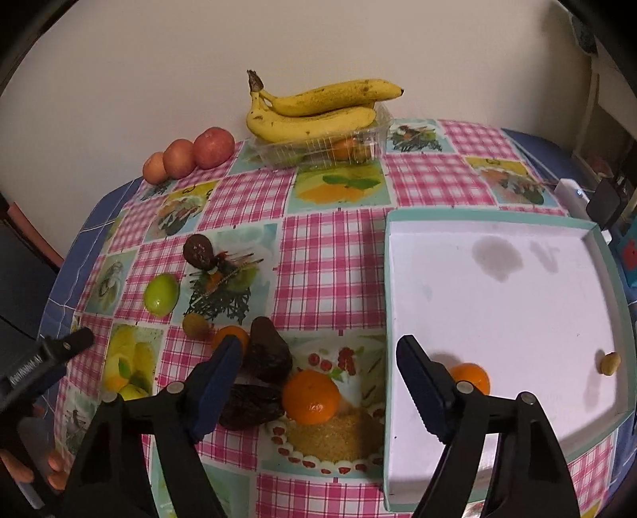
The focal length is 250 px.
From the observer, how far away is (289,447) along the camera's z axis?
14.8cm

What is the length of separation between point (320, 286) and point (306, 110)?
9.40 inches

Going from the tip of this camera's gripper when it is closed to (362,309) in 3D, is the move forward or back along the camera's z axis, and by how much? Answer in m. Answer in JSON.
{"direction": "forward", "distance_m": 0.068}

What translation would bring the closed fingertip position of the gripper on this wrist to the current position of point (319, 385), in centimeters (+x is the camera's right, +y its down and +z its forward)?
(0.1, 3.6, 1.8)

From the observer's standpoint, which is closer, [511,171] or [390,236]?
[390,236]

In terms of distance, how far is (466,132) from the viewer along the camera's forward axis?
12.06 inches

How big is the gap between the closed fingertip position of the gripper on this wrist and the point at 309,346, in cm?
6.5

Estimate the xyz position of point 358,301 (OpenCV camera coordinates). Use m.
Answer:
(0.035, 0.024, 0.202)

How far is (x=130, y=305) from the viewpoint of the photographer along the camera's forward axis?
0.255 meters

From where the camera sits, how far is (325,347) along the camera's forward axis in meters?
0.187

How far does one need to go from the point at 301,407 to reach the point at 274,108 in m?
0.343

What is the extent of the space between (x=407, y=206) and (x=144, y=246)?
36.7cm

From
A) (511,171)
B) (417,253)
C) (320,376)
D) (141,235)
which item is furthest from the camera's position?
(141,235)

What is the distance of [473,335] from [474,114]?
418mm

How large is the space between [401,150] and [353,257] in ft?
0.672

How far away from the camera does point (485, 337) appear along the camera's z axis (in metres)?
0.155

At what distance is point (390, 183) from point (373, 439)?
0.838ft

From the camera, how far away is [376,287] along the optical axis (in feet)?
0.669

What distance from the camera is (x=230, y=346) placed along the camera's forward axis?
92 mm

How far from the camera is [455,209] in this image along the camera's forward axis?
18.8cm

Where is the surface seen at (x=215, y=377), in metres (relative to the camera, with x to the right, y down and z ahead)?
(-0.036, 0.037, 0.076)

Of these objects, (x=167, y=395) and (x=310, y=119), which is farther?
(x=310, y=119)

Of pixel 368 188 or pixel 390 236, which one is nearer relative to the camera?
pixel 390 236

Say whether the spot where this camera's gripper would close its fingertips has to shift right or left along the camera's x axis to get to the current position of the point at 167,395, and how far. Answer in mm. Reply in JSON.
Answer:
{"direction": "left", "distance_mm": 52}

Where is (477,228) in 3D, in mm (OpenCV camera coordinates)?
(154, -43, 196)

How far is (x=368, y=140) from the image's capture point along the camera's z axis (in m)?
0.262

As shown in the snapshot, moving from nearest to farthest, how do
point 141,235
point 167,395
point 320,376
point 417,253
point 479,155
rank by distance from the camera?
point 167,395 < point 320,376 < point 417,253 < point 479,155 < point 141,235
